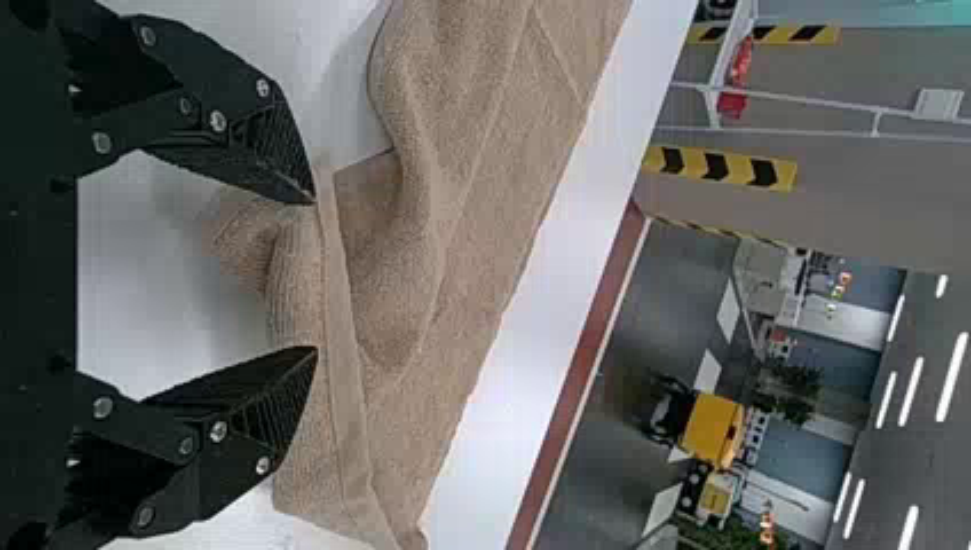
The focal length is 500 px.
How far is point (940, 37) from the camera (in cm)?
183.9
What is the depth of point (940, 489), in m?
5.927
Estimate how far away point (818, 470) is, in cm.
1263.1
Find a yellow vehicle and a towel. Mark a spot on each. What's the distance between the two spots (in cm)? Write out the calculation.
Yellow vehicle: pixel (697, 420), depth ≈ 432.3 cm
Towel: pixel (383, 269), depth ≈ 27.7 cm
Offset in the image plane ≈ 225.2 cm
Depth offset = 432.3 − 27.7 = 404.6 cm
Total distance = √(offset in the image plane² + depth offset²) = √(225.2² + 404.6²) = 463.1 cm
